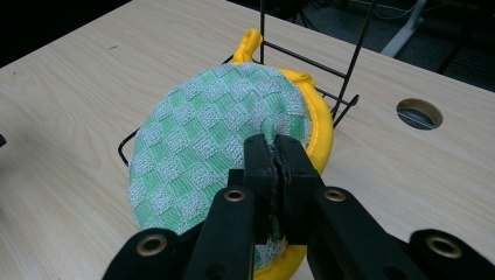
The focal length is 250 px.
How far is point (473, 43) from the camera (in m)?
1.32
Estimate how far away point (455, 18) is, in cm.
146.8
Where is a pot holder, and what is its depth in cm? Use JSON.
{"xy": [223, 133], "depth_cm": 12.3}
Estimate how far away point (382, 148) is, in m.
0.27
